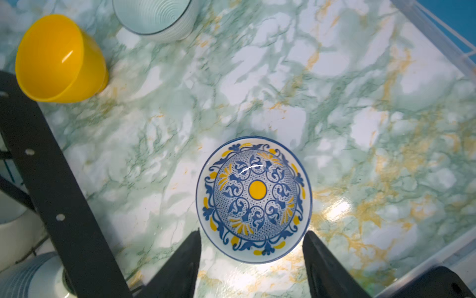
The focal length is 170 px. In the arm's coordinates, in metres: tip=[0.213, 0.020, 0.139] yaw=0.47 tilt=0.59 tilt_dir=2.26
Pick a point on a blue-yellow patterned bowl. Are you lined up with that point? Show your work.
Blue-yellow patterned bowl: pixel (254, 199)
Going straight down, the gripper lands at: (261, 199)
Offset right in the picture: about -0.008 m
Offset up in the picture: about 0.001 m
Picture right, in the arm's axes = (cos(yaw), sin(yaw)) = (cos(0.47), sin(0.47)) = (0.892, 0.453)
Picture up, in the arm's axes = (-sin(yaw), cos(yaw)) = (-0.453, 0.892)
Move = offset right * picture right + offset up * picture up = -0.008 * (0.892, 0.453) + 0.001 * (-0.453, 0.892) = (-0.008, -0.003) m
Goal = tip + move = (0.213, 0.020) + (-0.008, -0.003) = (0.205, 0.017) m
Length of the move = sqrt((-0.008)^2 + (-0.003)^2) = 0.009 m
Lined up (within 0.02 m)? 0.009 < 0.02, so yes
